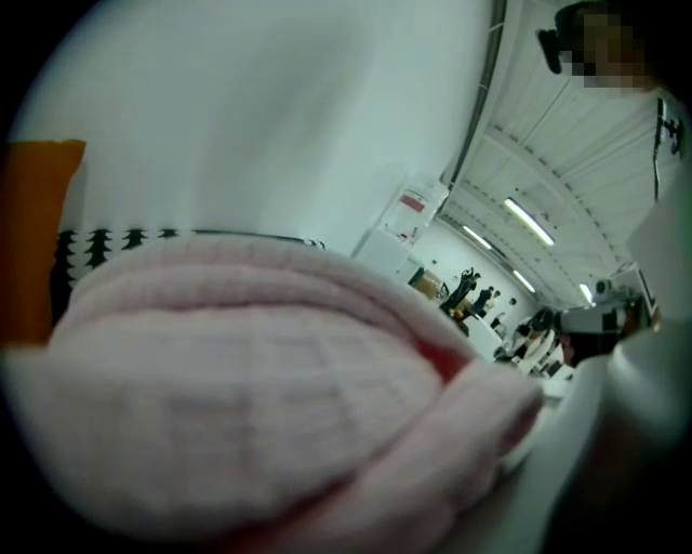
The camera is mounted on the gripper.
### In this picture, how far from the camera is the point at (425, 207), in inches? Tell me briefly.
The point at (425, 207) appears at a camera distance of 40.7 in.

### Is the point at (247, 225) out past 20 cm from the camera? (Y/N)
Y

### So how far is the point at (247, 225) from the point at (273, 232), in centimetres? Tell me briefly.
Measured point to point, the point at (247, 225) and the point at (273, 232) are 11.2 cm apart.

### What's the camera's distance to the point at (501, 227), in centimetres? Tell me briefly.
Looking through the camera, the point at (501, 227) is about 327.0 cm away.

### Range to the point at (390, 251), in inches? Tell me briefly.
From the lens, the point at (390, 251) is about 43.1 in away.

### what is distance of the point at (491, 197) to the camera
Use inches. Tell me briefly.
Looking through the camera, the point at (491, 197) is about 112.9 in away.

